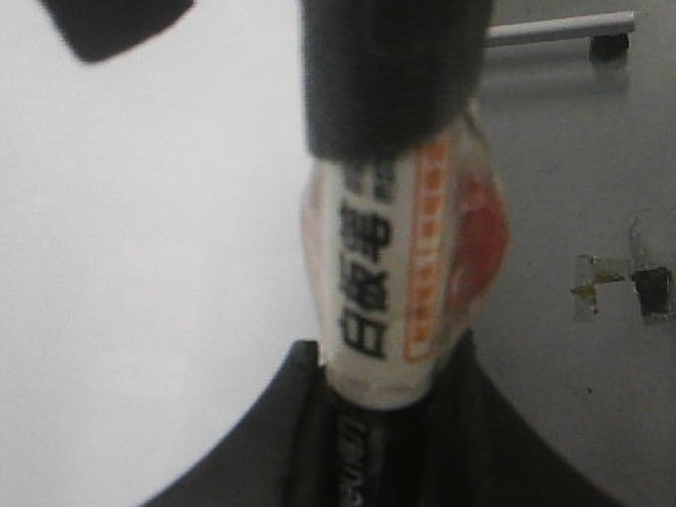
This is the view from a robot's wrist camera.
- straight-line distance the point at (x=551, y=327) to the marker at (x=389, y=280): 993 millimetres
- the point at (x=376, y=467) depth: 104 millimetres
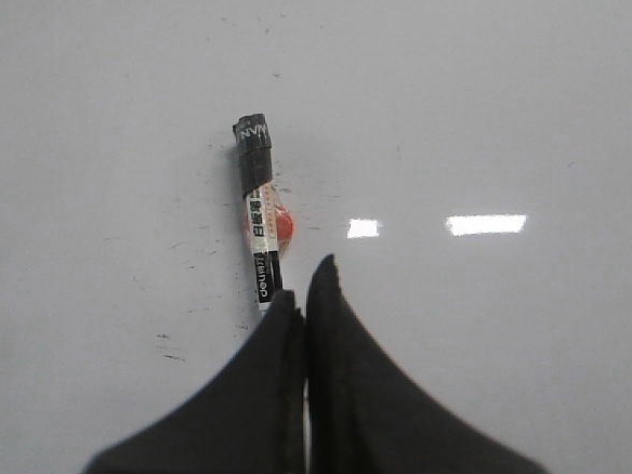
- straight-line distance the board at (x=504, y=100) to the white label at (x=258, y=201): 168 millimetres
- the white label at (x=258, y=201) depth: 303 millimetres
